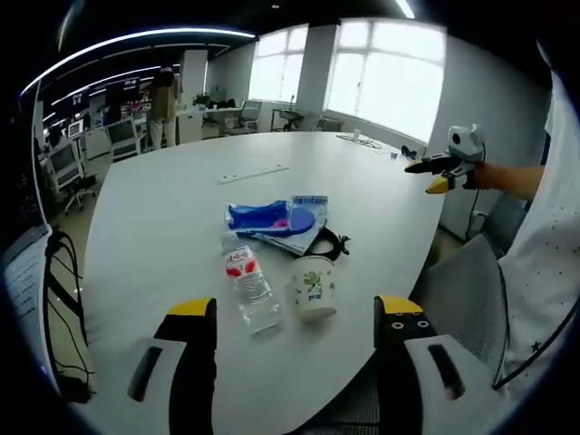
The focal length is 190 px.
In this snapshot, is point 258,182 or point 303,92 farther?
point 303,92

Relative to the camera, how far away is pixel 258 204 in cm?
49.6

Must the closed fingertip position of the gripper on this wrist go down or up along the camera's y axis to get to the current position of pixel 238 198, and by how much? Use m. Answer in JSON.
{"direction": "up", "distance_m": 0.096}

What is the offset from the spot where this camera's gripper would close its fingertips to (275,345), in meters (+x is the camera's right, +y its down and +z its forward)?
(-0.023, 0.126, 0.090)

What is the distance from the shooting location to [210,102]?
296.7 centimetres

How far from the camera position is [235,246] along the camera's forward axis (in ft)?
1.028

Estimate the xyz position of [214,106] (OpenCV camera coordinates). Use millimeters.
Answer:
(-1509, -2039, 2914)

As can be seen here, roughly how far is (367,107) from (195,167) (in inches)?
100.95

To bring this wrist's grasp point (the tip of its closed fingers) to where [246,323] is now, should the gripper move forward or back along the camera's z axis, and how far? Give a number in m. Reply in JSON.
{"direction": "forward", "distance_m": 0.104}

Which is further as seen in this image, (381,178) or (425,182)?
(425,182)

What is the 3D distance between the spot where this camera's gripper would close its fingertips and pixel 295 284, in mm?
144

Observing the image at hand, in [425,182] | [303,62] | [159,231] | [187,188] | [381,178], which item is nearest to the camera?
[159,231]

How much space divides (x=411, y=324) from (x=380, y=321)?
18 mm

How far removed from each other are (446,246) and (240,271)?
7.899ft

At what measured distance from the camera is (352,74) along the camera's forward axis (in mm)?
2203

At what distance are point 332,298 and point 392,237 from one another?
30.1cm

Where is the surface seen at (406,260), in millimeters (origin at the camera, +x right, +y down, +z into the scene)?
(261, 105, 384)

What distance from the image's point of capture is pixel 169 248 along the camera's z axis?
0.320 m

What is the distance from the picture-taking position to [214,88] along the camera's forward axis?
496.7 centimetres

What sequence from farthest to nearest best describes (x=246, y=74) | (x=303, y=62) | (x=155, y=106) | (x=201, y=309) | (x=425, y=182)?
1. (x=246, y=74)
2. (x=303, y=62)
3. (x=155, y=106)
4. (x=425, y=182)
5. (x=201, y=309)

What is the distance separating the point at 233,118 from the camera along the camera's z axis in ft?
10.039

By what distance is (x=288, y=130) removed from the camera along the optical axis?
10.071 feet

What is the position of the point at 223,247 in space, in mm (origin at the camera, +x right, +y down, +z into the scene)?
(-124, 55, 310)

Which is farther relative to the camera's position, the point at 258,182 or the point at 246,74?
the point at 246,74

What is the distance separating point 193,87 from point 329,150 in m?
5.692

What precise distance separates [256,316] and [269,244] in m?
0.169

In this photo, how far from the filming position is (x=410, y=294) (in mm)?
349
